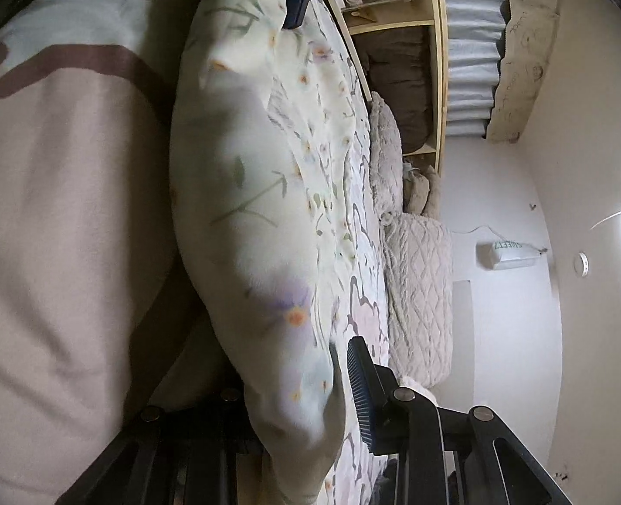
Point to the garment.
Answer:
(247, 193)

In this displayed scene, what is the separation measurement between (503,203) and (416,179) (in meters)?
0.604

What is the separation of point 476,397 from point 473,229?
84.8 centimetres

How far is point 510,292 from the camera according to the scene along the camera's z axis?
3.461 ft

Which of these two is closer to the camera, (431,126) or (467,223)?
(431,126)

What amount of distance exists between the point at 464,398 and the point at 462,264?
66.9 centimetres

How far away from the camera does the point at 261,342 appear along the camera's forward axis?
59mm

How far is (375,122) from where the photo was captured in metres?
0.748

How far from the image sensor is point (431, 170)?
1.041 m

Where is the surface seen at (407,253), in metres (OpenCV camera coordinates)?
(0.329, 0.000, 0.874)

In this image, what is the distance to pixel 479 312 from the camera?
109.4cm

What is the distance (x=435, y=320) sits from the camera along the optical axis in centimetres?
87.4

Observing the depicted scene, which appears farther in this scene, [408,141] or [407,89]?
[408,141]

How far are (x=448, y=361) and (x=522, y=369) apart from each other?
0.542 metres

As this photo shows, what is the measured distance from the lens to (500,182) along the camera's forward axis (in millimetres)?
1181

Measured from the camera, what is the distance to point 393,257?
853 mm

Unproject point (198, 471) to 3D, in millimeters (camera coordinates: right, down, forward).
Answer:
(-28, 52, 45)

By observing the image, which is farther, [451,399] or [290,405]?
[451,399]
